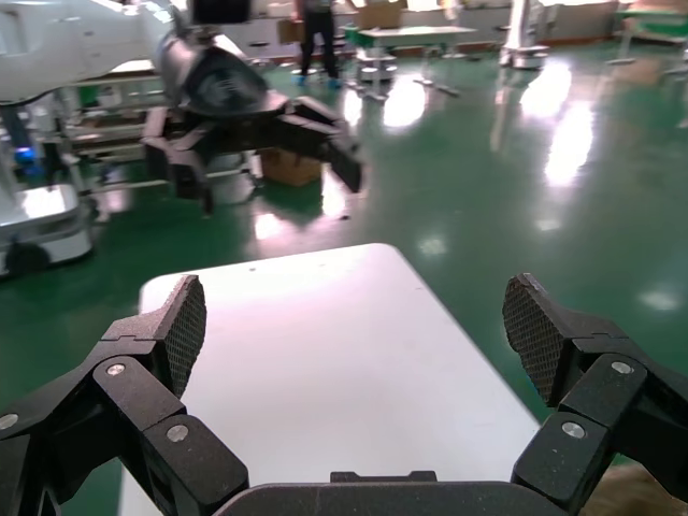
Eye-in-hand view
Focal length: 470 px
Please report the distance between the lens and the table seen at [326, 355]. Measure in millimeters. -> 827 millimeters
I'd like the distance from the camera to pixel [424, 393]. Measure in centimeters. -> 75.3 centimeters
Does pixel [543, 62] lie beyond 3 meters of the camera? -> yes
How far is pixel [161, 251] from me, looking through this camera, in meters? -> 2.497 meters
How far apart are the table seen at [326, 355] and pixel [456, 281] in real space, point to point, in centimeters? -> 148.8 centimeters
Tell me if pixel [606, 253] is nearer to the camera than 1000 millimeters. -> no
